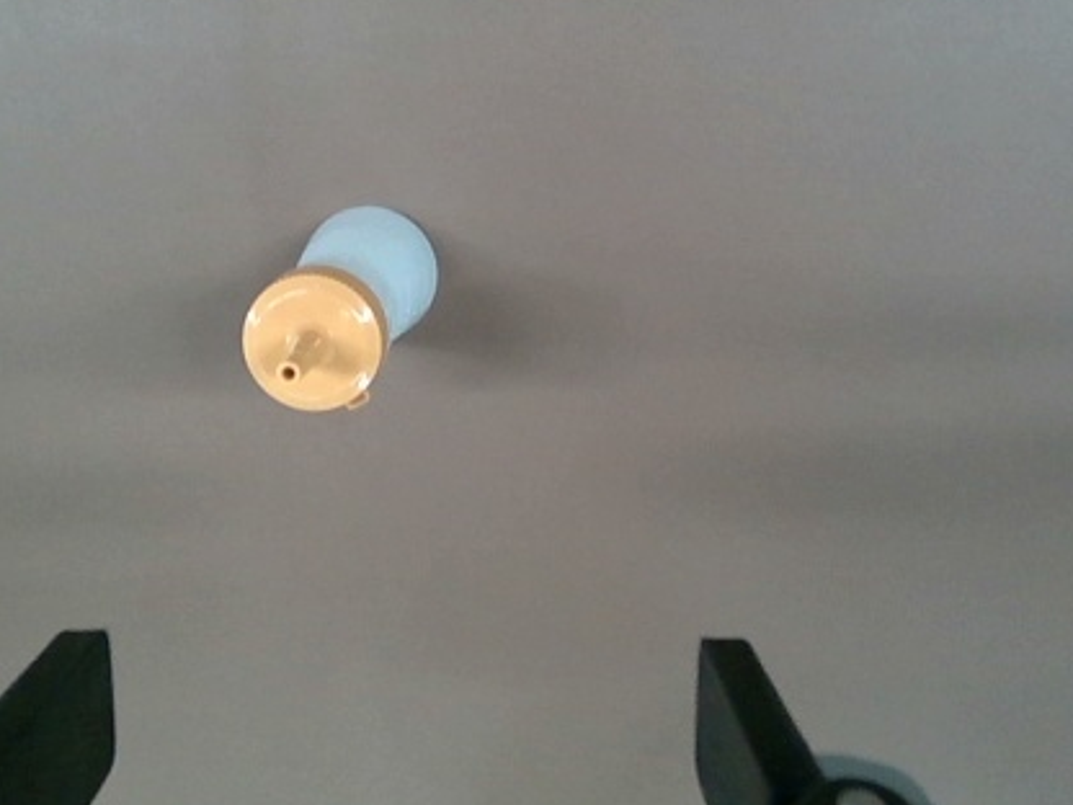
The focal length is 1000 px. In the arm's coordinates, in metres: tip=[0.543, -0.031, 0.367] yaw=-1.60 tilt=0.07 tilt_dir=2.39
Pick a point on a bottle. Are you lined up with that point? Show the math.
Bottle: pixel (331, 316)
Where the gripper would land: (484, 290)
Gap right in the image ≈ -0.052 m
Gap up in the image ≈ 0.018 m (as if seen from straight overhead; perspective puts the point's pixel below the landing spot)
Image right, in the arm's axes = (cos(yaw), sin(yaw)) = (cos(-1.60), sin(-1.60)) = (-0.029, -1.000)
Image up, in the arm's axes = (-sin(yaw), cos(yaw)) = (1.000, -0.029)
Move = gap right × image right + gap up × image up = -0.052 × (-0.029, -1.000) + 0.018 × (1.000, -0.029) = (0.020, 0.051) m
New position = tip + move = (0.543, -0.031) + (0.020, 0.051) = (0.563, 0.020) m
Length of the move = √(0.020² + 0.051²) = 0.055 m
Lined up (within 0.02 m)? 0.055 ≥ 0.02, so no
